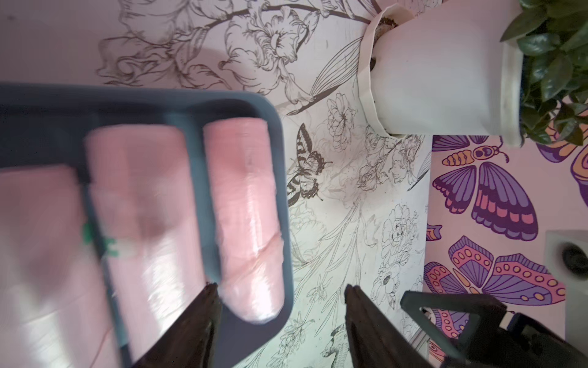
Would you say the white pot at (429, 79) is less than 17 inches from the gripper's fingertips? Write 1 for yes and 0 for no.
=> 1
